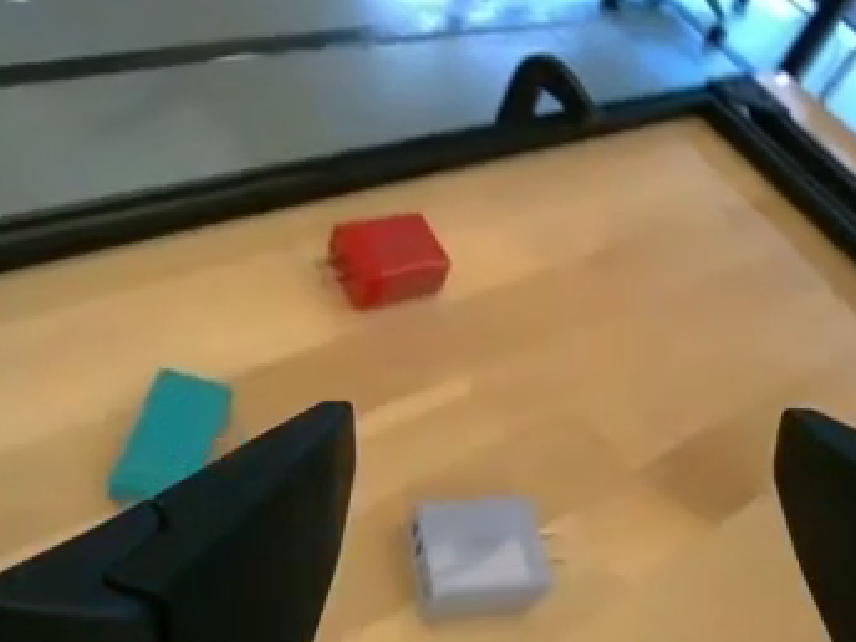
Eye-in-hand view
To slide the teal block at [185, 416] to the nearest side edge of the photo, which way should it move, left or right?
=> Left.
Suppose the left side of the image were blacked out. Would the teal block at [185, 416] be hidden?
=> Yes.
